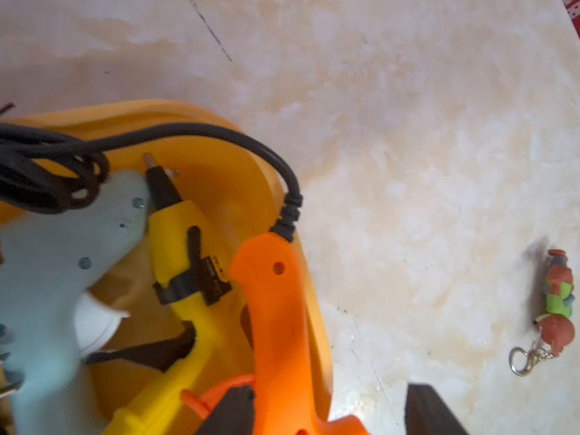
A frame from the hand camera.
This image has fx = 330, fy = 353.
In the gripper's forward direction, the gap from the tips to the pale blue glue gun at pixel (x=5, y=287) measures 47 mm.
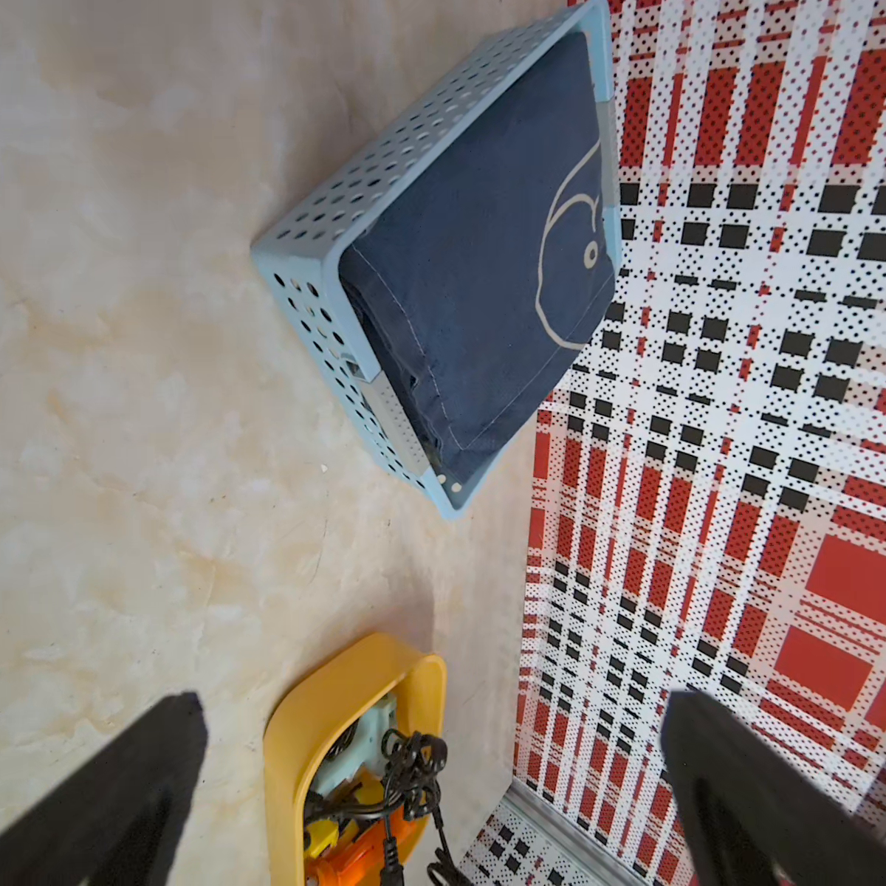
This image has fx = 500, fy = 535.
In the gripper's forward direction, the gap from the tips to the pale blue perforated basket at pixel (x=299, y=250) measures 190 mm.
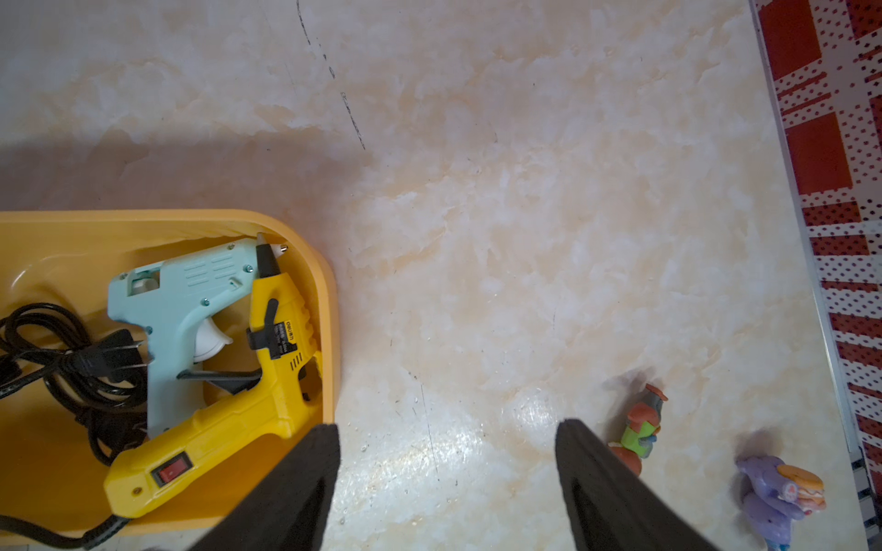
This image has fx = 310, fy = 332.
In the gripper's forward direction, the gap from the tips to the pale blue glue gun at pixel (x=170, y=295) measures 113 mm.
